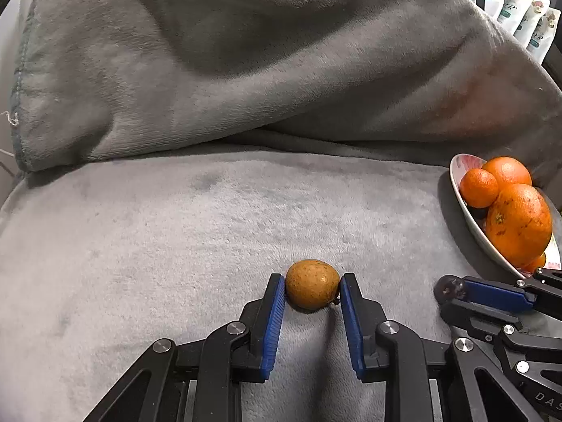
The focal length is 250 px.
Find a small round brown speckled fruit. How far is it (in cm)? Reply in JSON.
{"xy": [312, 283], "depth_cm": 11.6}
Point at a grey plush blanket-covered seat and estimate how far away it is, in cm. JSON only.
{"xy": [196, 231], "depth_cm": 14.0}
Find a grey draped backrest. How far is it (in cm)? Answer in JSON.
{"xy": [277, 49], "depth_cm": 15.0}
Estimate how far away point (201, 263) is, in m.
0.13
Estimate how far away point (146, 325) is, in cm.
9.7
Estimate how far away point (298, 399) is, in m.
0.10
